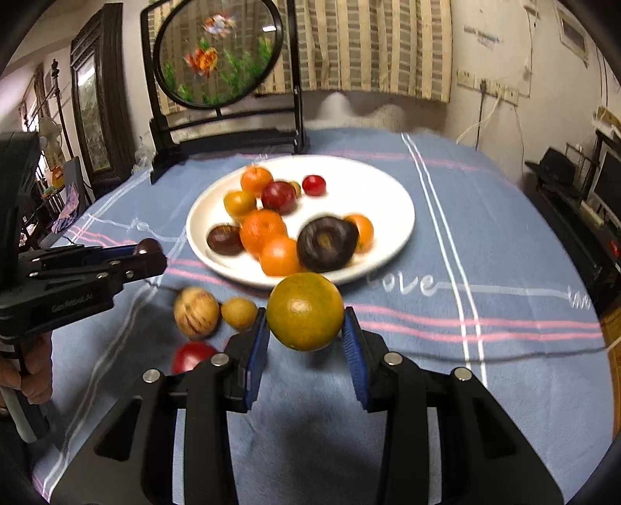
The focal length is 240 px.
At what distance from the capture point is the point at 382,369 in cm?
7.4

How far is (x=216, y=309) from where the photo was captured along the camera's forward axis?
0.175 m

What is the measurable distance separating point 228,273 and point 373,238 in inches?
5.78

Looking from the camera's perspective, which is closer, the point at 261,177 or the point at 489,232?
the point at 489,232

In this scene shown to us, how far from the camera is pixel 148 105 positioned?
102.2cm

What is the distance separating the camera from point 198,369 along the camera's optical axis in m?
0.068

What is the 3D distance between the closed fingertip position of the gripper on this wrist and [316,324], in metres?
0.030

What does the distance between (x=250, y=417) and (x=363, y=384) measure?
4.00 inches

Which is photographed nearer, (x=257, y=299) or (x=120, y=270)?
(x=120, y=270)

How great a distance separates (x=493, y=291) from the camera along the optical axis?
0.562ft

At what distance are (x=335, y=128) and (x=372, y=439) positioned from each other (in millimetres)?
634

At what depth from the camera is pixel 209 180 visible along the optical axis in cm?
39.0

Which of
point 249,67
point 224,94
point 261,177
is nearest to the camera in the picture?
point 261,177

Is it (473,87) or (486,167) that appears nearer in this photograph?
(486,167)

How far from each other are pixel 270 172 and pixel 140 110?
4.836 ft

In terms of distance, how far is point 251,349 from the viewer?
0.274 feet

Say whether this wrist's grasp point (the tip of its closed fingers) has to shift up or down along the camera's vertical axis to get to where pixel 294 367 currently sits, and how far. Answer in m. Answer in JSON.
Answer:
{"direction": "down", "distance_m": 0.042}

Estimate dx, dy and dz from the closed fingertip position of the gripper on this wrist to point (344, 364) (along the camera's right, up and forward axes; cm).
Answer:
(2.4, -3.9, 1.9)

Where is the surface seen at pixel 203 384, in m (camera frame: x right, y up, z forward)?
(-0.032, -0.041, 0.061)

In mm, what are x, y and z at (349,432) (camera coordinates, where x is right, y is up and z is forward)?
(26, -110, 115)

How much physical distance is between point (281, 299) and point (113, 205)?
497 mm

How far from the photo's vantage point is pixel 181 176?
1.424 ft

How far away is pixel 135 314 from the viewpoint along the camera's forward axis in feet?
0.623

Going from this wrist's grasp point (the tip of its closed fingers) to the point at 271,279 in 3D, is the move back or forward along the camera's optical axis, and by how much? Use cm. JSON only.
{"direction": "forward", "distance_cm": 4.1}

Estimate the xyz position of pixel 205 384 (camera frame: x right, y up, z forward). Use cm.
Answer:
(-3.2, -4.0, 6.1)

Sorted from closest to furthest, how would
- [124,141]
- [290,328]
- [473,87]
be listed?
[290,328], [473,87], [124,141]

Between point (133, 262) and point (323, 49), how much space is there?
1039mm
